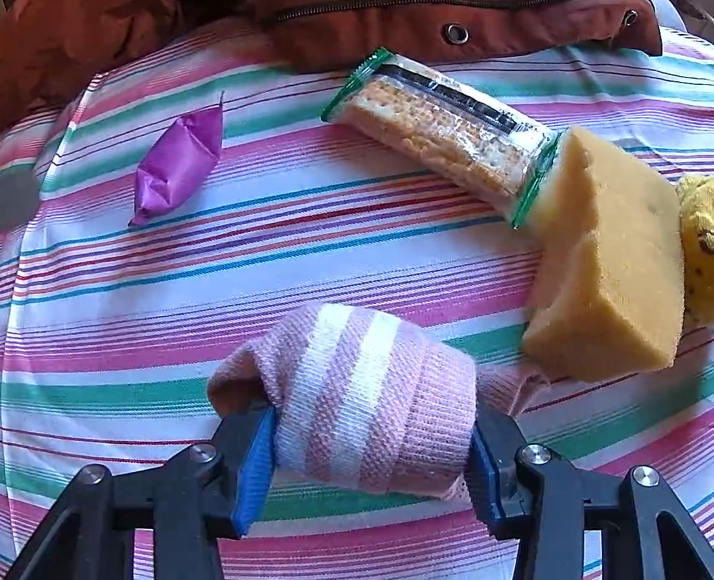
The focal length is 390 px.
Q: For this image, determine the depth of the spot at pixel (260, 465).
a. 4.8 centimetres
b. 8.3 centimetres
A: b
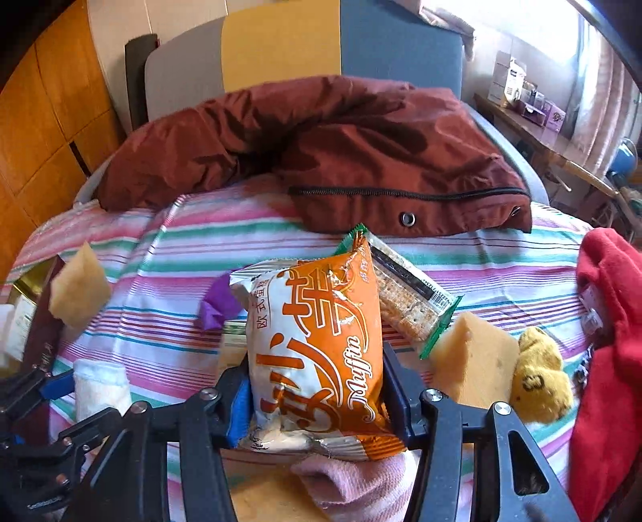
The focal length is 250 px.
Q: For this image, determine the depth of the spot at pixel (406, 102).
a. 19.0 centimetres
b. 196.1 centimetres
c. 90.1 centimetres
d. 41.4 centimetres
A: a
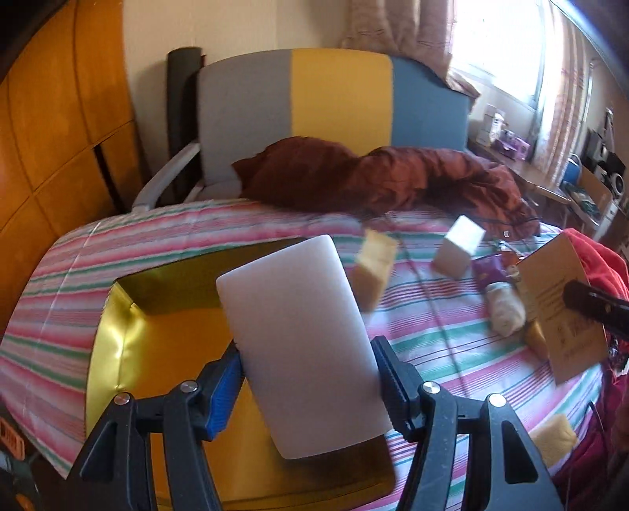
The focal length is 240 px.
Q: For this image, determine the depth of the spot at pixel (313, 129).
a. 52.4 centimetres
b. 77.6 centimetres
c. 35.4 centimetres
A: b
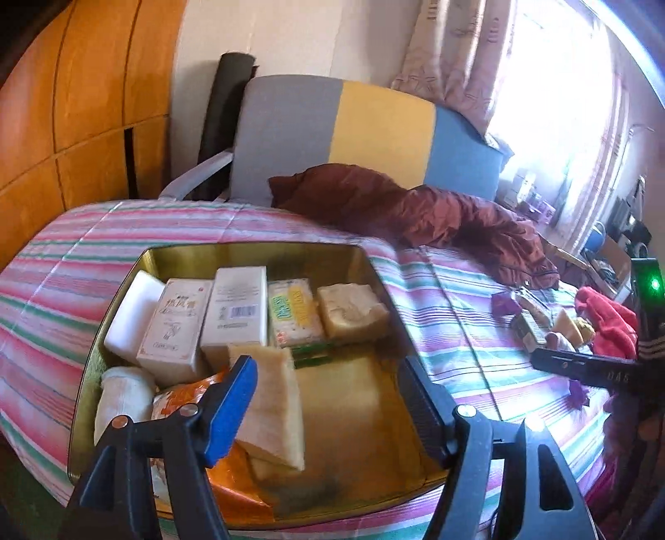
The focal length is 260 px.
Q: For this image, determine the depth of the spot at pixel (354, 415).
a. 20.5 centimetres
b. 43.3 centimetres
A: a
